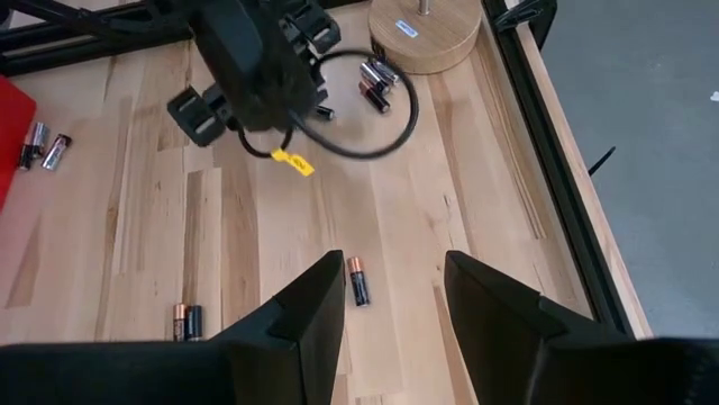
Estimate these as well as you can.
Does the small dark battery seen at x=196, y=330 sit sideways between the round wooden disc and the image's right edge?
Answer: no
Is it wrong to say that the small dark battery seen at x=196, y=330 sits left of the black-and-copper battery seen at x=357, y=277 from the camera's point of view?
Answer: no
Sorting by position in the frame with the highest in the image listed first, which of the round wooden disc or the small dark battery seen at x=196, y=330 comes first?
Answer: the round wooden disc
Scanning this photo from bottom to top, which do you reach first, the black-and-copper battery seen at x=357, y=277 or the round wooden disc?
Answer: the black-and-copper battery
